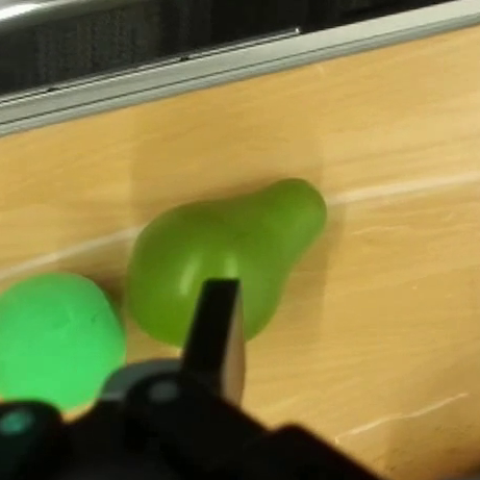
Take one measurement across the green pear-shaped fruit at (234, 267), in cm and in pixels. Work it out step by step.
Actual size ~ 8.1 cm
Opposite edges: (124, 295), (306, 249)
Size in pixels = sqrt((306 - 124)**2 + (295 - 249)**2) = 188 px
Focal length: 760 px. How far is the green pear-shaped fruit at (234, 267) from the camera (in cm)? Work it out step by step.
Distance from the camera = focal length * actual size / size in pixels = 760 * 8.1 / 188 = 32.7 cm
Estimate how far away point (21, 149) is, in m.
0.336
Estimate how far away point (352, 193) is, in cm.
36.8
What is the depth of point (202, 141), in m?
0.352
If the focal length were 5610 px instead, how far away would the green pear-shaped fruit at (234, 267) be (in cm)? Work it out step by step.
Distance from the camera = focal length * actual size / size in pixels = 5610 * 8.1 / 188 = 241.7 cm
